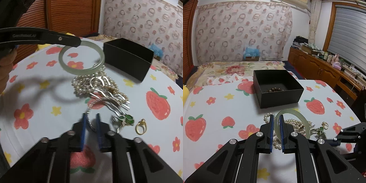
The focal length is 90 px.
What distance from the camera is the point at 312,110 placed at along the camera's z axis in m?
0.257

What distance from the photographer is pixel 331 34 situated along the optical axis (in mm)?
1311

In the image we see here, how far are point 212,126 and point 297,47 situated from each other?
223.5 cm

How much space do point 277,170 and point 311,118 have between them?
0.562 feet

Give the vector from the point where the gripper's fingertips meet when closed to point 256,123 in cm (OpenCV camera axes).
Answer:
(-4.8, 3.5, 6.7)

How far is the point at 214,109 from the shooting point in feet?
0.650

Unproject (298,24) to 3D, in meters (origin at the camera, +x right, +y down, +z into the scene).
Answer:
(0.595, -1.769, 1.684)

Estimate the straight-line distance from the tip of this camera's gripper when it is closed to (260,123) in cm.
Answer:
8.6

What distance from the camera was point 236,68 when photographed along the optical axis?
1.052 meters

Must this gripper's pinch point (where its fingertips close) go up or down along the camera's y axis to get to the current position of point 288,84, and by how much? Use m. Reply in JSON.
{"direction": "up", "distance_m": 0.066}

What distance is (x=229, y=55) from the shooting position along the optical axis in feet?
5.498

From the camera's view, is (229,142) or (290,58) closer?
(229,142)

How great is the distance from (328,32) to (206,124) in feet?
7.502

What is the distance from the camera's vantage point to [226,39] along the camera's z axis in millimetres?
1424

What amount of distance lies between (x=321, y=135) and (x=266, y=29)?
6.975ft

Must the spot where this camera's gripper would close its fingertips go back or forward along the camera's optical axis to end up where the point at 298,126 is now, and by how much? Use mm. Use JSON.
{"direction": "forward", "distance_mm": 64}

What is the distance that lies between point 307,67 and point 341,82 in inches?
30.28

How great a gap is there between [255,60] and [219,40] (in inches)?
39.11

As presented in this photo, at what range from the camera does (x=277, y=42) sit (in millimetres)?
1870

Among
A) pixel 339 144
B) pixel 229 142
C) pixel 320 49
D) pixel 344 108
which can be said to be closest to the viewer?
pixel 229 142

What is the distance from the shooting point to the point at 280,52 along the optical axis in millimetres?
2046

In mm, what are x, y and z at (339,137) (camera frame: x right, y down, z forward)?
(144, 101, 131)

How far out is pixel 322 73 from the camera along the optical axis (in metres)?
1.311

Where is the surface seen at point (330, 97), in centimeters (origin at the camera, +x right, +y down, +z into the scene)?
(26.1, 2.4, 34.2)

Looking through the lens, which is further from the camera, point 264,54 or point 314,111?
point 264,54

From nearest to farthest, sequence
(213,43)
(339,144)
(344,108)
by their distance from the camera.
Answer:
1. (339,144)
2. (344,108)
3. (213,43)

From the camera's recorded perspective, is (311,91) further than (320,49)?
No
